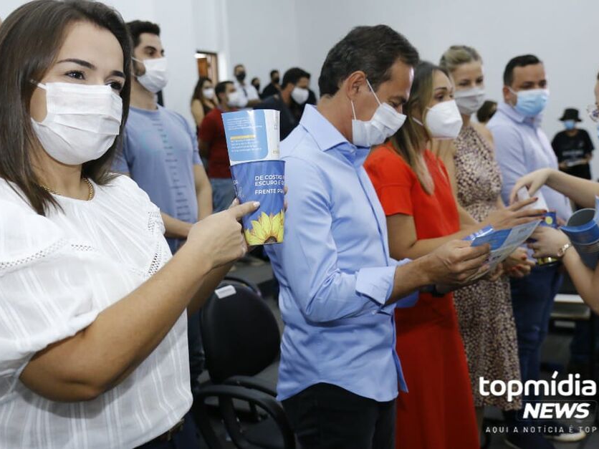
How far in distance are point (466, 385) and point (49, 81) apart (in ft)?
5.65

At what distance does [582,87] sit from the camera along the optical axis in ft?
28.5

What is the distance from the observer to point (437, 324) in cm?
201

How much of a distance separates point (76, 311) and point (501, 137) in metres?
2.71

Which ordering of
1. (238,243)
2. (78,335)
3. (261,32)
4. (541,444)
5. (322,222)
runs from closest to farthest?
(78,335)
(238,243)
(322,222)
(541,444)
(261,32)

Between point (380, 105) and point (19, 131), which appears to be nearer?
point (19, 131)

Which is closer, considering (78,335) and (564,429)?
(78,335)

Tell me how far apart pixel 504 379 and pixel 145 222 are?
2026 mm

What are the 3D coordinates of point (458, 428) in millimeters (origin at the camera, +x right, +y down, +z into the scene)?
(582, 745, 2053)

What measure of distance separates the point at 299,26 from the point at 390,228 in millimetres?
10161

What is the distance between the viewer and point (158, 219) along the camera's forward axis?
4.08ft

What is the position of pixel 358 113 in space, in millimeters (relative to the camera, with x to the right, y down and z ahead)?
(174, -326, 1652)

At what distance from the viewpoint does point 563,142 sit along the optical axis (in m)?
6.59

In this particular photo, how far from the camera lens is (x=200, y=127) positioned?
5893 millimetres

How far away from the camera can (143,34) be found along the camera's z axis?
294 cm

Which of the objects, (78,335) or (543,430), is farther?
(543,430)

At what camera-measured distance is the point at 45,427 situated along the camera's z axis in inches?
37.0

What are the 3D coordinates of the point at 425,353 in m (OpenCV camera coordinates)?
(0.44, 0.45, 1.96)

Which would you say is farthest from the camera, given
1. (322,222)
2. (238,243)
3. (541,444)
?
(541,444)

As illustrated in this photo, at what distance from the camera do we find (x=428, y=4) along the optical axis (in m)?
9.79

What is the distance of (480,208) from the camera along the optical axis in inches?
103

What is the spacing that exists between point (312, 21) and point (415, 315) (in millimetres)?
10106

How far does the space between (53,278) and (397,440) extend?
1.49m
